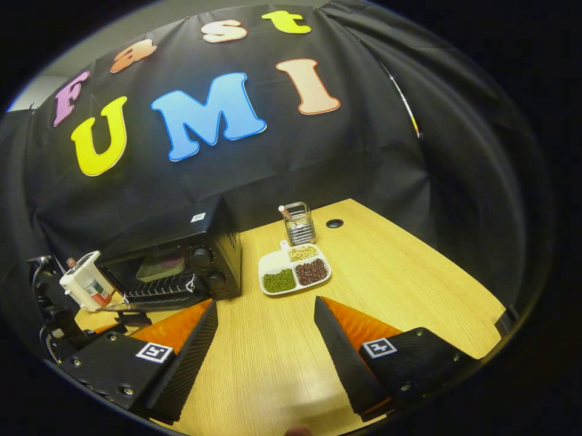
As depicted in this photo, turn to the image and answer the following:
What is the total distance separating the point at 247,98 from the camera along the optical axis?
0.54 m

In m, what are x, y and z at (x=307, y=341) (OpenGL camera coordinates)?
(0.037, -0.233, -0.262)

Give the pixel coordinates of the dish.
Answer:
(160, 266)

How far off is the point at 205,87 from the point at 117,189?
0.56 metres

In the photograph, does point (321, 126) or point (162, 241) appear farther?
point (321, 126)

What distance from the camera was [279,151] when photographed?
635 millimetres

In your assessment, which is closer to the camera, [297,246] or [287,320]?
[287,320]

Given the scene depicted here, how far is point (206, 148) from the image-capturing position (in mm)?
575

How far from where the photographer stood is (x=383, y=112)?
0.62 meters

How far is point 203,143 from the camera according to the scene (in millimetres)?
565

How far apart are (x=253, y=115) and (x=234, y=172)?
24.0 cm

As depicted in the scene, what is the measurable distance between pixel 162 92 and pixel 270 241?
0.75m

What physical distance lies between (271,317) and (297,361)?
0.408ft

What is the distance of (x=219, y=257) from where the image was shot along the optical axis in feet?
1.15

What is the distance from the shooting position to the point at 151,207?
59.3 cm

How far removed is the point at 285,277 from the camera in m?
0.42

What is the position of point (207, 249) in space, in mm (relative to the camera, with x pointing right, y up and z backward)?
(-157, -68, -339)

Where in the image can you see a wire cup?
[299, 224]

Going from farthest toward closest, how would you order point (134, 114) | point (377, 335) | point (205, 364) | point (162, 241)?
1. point (134, 114)
2. point (162, 241)
3. point (205, 364)
4. point (377, 335)
